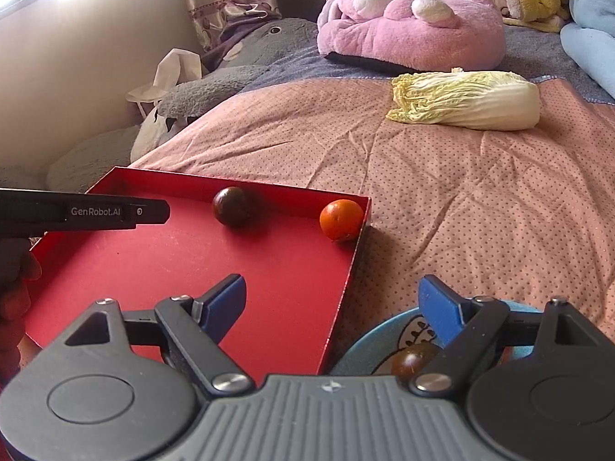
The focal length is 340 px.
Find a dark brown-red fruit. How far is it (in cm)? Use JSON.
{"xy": [232, 205], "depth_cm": 31.7}
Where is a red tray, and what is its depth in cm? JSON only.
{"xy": [296, 273], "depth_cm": 28.1}
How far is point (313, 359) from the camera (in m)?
0.220
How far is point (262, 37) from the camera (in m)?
1.234
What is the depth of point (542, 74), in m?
0.557
